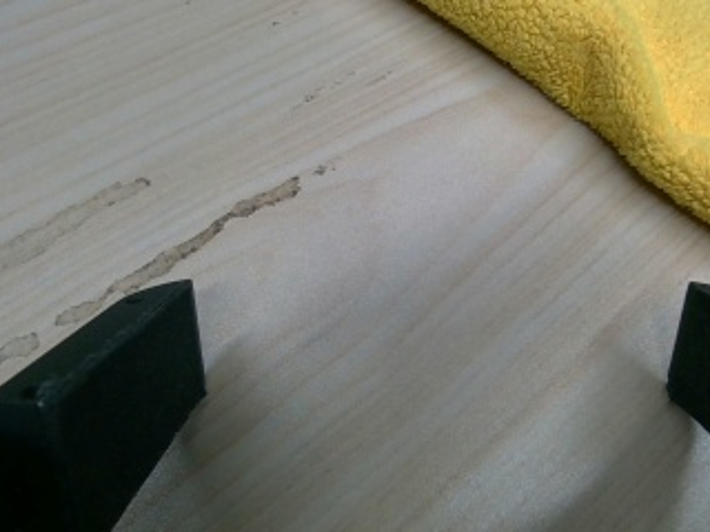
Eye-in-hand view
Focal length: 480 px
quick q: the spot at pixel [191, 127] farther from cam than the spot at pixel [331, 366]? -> Yes
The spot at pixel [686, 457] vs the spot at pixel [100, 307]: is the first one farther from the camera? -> No
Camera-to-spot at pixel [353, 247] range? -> 11.1 centimetres
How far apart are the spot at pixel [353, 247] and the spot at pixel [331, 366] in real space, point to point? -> 2.8 centimetres
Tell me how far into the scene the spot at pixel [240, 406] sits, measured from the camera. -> 9.6 centimetres
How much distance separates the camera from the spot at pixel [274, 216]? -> 11.6 centimetres
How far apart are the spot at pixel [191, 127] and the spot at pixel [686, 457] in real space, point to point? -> 13.6 centimetres
